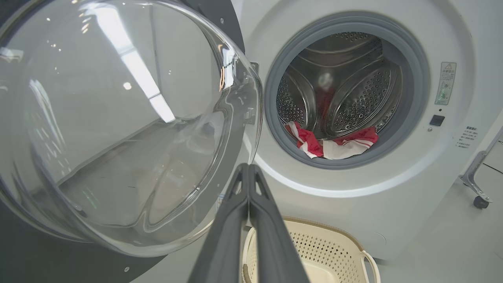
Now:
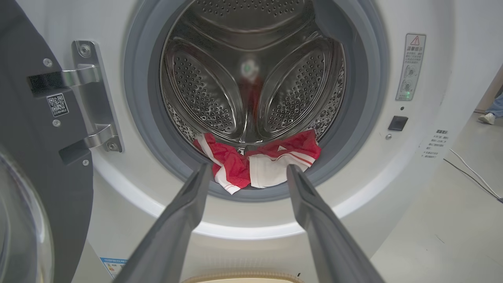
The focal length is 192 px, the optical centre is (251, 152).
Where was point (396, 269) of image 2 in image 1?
[443, 266]
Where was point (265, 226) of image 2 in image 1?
[329, 188]
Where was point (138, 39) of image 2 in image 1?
[279, 63]
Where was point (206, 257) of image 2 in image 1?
[283, 205]
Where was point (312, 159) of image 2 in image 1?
[371, 143]
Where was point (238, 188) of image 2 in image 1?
[315, 156]
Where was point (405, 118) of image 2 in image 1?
[443, 117]
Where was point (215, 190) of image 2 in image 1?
[299, 154]
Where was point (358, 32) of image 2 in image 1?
[407, 61]
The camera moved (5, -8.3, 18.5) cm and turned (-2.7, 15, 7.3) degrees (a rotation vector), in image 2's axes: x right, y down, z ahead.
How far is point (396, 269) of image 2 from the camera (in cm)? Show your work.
Same point in image 1: (443, 266)
Lens distortion: too large to triangulate
Estimated depth ≈ 55.2 cm
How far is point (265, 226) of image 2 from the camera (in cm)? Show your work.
Same point in image 1: (329, 188)
Lens distortion: small
With the camera's turn undone = (329, 188) rotated by (2.7, -15, -7.3) degrees = (278, 170)
Parallax in y = 170 − 226 = -56 px
Pixels from centre = 170 − 152 = 18 px
Depth = (focal length × move down − pixels from centre × move ahead) / parallax = (192 × (-8.3) − 18 × 18.5) / (-56) = (-1593.6 − 333) / (-56) = -1926.6 / (-56) = 34.4 cm
